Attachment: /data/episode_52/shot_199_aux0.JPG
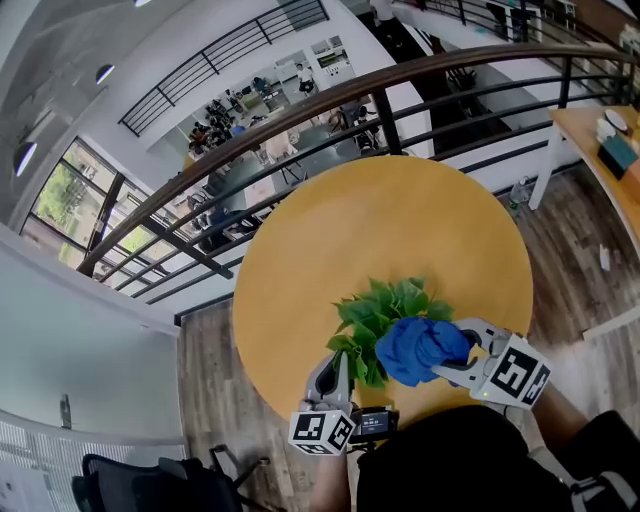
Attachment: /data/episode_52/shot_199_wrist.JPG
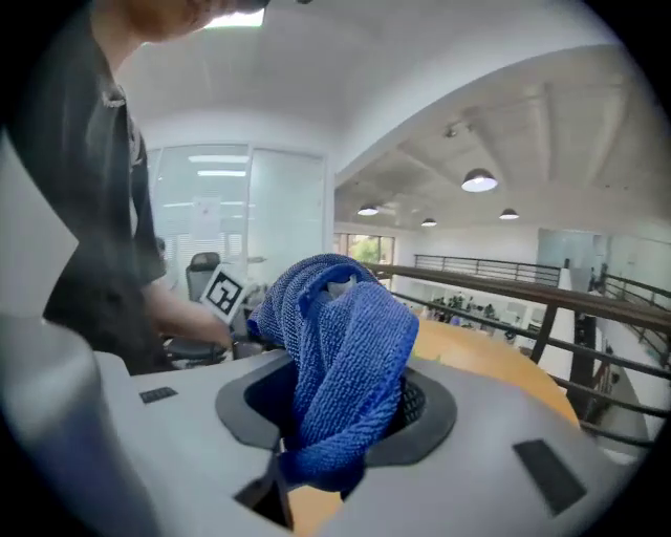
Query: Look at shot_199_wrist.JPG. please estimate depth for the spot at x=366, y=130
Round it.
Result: 1.3 m.
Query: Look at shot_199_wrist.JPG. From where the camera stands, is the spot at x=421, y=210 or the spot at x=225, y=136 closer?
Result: The spot at x=225, y=136.
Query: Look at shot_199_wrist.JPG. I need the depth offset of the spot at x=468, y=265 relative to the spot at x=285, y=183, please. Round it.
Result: 3.2 m.
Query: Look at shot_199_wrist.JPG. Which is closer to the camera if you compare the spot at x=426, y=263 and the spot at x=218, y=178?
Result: The spot at x=218, y=178.
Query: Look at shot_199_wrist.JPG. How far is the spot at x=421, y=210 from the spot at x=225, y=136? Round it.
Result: 6.2 m.
